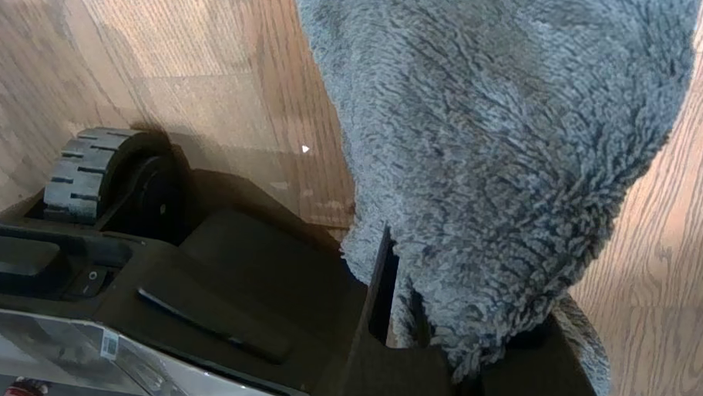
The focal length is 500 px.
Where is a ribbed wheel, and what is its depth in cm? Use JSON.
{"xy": [80, 196], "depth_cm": 41.8}
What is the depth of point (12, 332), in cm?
32.6
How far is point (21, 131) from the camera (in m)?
0.532
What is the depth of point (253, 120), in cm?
48.5
